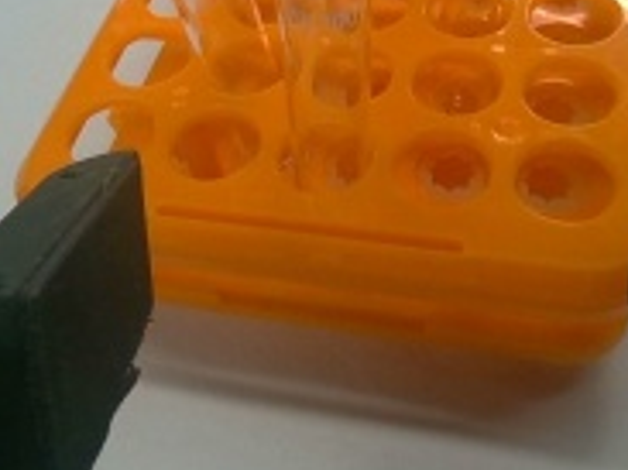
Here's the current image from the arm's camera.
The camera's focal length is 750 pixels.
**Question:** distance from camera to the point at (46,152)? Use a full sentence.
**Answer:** The camera sees the point at (46,152) at a depth of 6.0 inches.

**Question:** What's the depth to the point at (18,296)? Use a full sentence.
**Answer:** The distance from the camera to the point at (18,296) is 2.8 inches.

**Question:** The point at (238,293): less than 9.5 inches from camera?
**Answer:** yes

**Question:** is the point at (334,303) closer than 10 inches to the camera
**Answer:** yes

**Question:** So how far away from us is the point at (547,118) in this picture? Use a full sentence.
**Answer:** The point at (547,118) has a depth from the camera of 5.9 inches.

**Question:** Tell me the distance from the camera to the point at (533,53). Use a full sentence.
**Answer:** The distance from the camera to the point at (533,53) is 5.9 inches.

